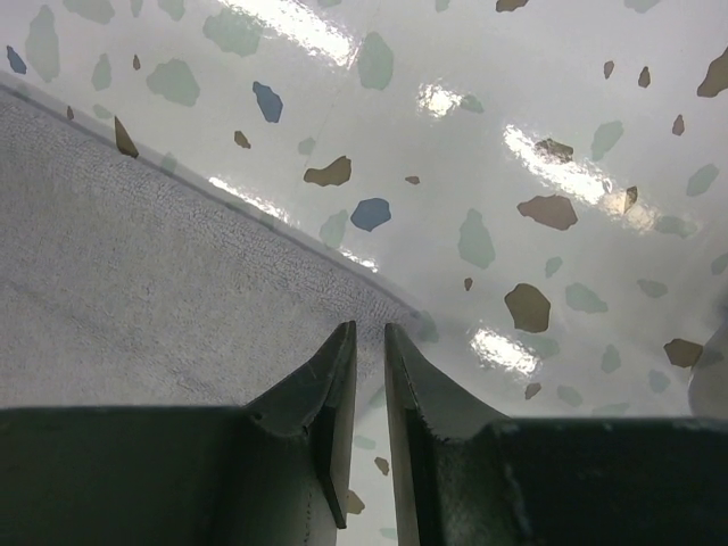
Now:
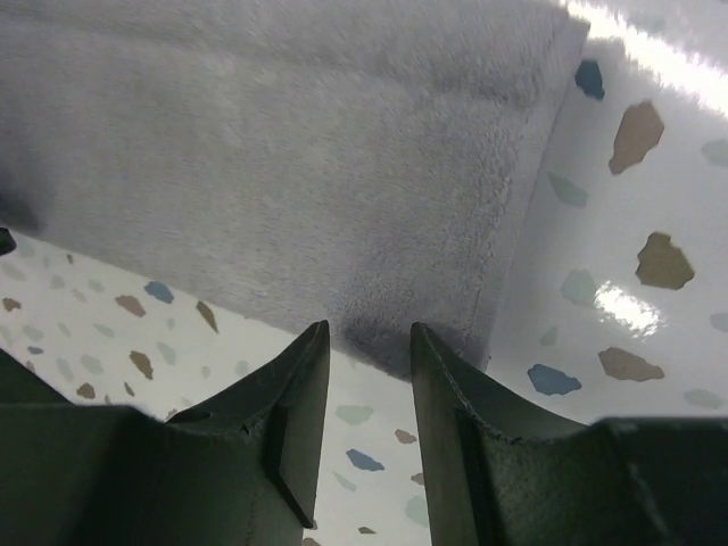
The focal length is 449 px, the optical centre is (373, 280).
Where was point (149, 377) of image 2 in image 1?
out of view
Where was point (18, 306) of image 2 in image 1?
out of view
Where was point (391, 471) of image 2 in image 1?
out of view
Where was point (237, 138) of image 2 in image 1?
hidden
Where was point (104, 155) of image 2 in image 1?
out of view
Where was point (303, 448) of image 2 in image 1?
on the gripper
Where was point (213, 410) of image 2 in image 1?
on the gripper
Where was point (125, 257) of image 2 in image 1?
out of view
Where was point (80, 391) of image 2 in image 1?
out of view
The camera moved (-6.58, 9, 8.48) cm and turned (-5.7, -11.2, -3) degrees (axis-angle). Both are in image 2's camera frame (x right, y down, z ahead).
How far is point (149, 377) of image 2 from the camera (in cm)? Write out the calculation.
Same point in image 1: out of view, so can't triangulate
Depth by eye ≈ 26.0 cm
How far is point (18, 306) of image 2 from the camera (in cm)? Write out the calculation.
Same point in image 1: out of view, so can't triangulate
Depth by eye ≈ 28.4 cm
